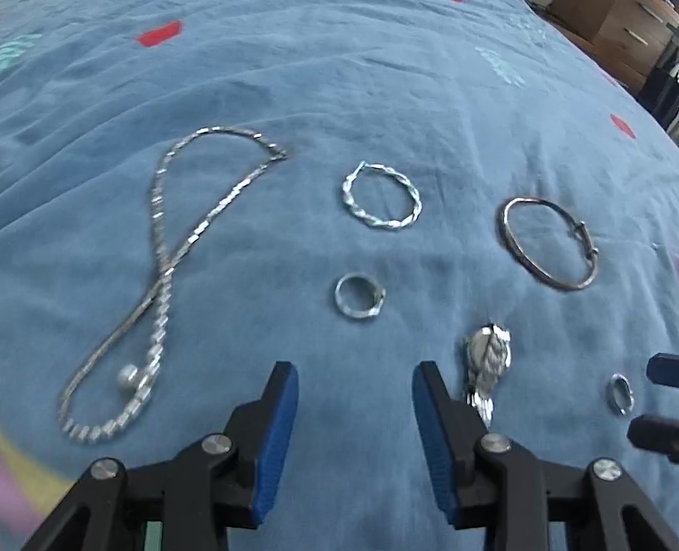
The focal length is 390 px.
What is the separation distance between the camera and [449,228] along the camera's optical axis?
0.187 meters

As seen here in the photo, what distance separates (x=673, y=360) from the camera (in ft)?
0.449

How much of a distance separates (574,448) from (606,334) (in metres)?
0.071

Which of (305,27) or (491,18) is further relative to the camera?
(491,18)

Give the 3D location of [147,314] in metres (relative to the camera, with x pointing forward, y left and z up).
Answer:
(0.133, 0.073, -0.015)

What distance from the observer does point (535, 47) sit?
47.7cm

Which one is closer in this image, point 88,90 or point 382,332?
point 382,332

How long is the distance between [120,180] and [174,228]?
4.4cm

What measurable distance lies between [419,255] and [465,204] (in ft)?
0.164

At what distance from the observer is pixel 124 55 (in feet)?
0.719

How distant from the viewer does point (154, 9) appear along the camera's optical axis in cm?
27.9

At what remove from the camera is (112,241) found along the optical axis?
0.471 ft

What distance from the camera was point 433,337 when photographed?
0.507 feet

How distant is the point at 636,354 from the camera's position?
0.168 metres

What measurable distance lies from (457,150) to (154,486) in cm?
23.0

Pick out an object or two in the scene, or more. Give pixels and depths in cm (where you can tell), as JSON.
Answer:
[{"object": "twisted hoop", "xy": [381, 195]}, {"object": "small ring", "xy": [358, 296]}, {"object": "watch", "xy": [486, 360], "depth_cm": 15.4}, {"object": "thin bangle", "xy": [548, 243]}, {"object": "wooden dresser", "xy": [611, 13], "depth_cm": 103.0}, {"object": "plain ring", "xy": [619, 393]}]

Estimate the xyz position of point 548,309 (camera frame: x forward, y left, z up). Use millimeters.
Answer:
(174, -106, -18)

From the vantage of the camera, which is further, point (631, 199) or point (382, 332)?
point (631, 199)
